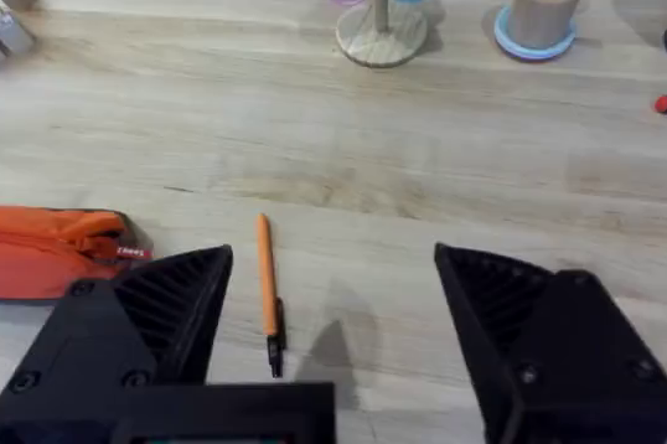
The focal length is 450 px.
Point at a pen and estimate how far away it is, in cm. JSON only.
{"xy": [270, 303], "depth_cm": 38.4}
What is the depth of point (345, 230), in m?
0.415
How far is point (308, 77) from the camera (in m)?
0.494
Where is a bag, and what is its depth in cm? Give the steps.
Location: (6, 252)
Endpoints: (38, 208), (38, 298)
Size in the image = 298 - 208 = 90 px
Real size ≈ 7.6 cm
Distance from the camera = focal length * real size / size in the image = 450 * 7.6 / 90 = 38.0 cm
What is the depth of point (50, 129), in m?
0.500
